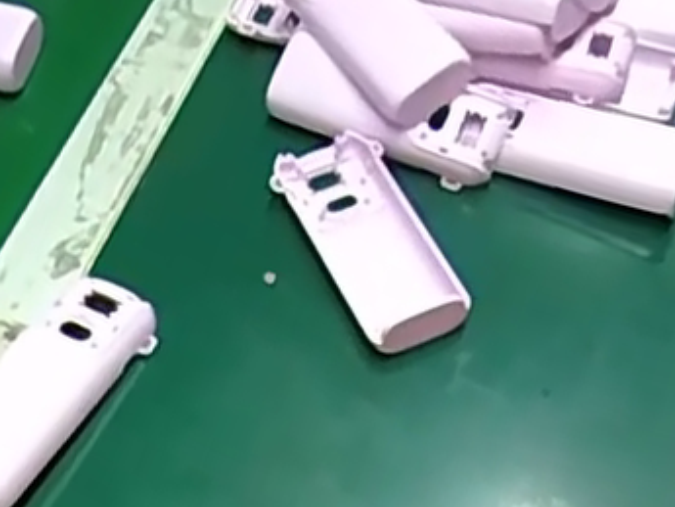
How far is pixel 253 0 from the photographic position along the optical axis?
23.26 inches

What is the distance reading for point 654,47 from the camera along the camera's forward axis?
55.0cm

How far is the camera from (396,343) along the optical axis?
1.522 ft

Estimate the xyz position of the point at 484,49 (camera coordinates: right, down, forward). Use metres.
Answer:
(0.064, -0.089, 0.530)

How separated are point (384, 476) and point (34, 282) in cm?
16.5

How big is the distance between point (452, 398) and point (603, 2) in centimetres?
19.1

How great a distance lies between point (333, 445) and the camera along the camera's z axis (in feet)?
1.50

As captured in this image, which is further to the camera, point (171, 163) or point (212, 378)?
point (171, 163)

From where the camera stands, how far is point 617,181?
19.83 inches

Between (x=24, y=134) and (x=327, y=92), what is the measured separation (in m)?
0.16

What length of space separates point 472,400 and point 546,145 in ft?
0.39

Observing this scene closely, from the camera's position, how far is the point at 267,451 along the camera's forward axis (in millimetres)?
454

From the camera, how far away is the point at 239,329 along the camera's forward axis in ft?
1.60

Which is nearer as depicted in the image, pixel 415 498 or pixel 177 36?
pixel 415 498

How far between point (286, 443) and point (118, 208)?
13.7 cm

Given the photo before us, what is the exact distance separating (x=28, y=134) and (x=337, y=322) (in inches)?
7.83

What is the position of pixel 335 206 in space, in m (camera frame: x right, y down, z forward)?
(-0.001, -0.020, 0.516)

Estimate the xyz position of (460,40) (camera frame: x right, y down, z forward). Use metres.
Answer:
(0.053, -0.092, 0.525)

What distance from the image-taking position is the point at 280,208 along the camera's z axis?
51.3 cm

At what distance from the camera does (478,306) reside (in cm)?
47.4

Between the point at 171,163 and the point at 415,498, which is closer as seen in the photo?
the point at 415,498
